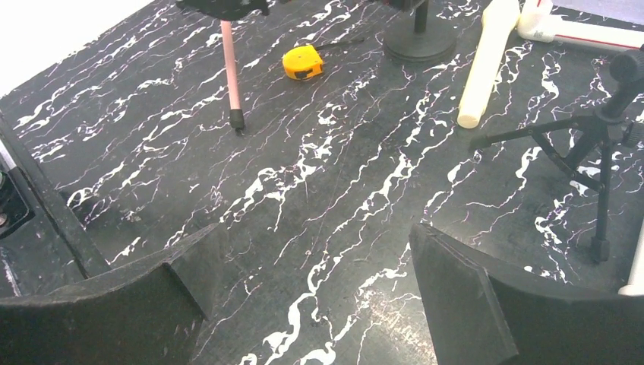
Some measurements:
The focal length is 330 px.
Which way, right or left, should the robot turn its wrist to bring the small tripod stand located at (607, 132) to the middle of the picture?
Options: right | left
right
Coming at the beige toy microphone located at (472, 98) from the side opposite the gripper: is that from the right or left in the image?
Options: left | right
right
If this photo were flipped top-to-bottom, on which side of centre would the beige toy microphone be: left or right?
Options: right | left
right
